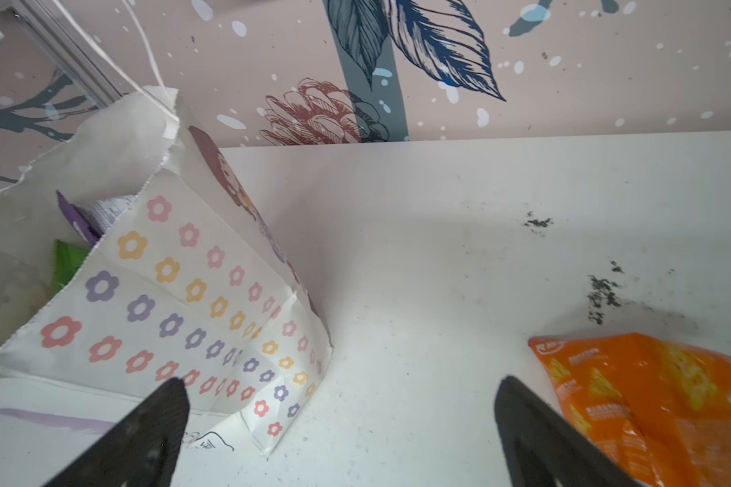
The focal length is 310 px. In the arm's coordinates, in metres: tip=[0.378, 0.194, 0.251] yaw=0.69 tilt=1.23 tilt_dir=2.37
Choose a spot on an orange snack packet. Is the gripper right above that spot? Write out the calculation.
Orange snack packet: pixel (645, 393)
Spot straight below the gripper: (428, 471)
Offset right in the image ≈ 0.156 m
Offset up in the image ≈ 0.028 m
Image right, in the arm's axes = (cos(yaw), sin(yaw)) = (cos(0.69), sin(0.69)) = (0.771, 0.637)
Image up, in the arm's axes = (-sin(yaw), cos(yaw)) = (-0.637, 0.771)
Move = offset right · image right + offset up · image up = 0.156 · (0.771, 0.637) + 0.028 · (-0.637, 0.771) = (0.102, 0.121) m
Goal = tip + move = (0.378, 0.194) + (0.102, 0.121) = (0.480, 0.315) m
Length of the move = √(0.102² + 0.121²) = 0.158 m
Lined up (within 0.02 m)? 0.158 ≥ 0.02, so no
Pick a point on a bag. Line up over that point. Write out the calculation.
Bag: pixel (184, 300)
Spot straight below the gripper: (428, 471)
Offset right in the image ≈ -0.108 m
Offset up in the image ≈ 0.065 m
Image right, in the arm's axes = (cos(yaw), sin(yaw)) = (cos(0.69), sin(0.69)) = (0.771, 0.637)
Image up, in the arm's axes = (-sin(yaw), cos(yaw)) = (-0.637, 0.771)
Move = offset right · image right + offset up · image up = -0.108 · (0.771, 0.637) + 0.065 · (-0.637, 0.771) = (-0.125, -0.019) m
Goal = tip + move = (0.378, 0.194) + (-0.125, -0.019) = (0.253, 0.175) m
Length of the move = √((-0.125)² + (-0.019)²) = 0.126 m
Lined up already (within 0.02 m)? 0.126 ≥ 0.02, so no
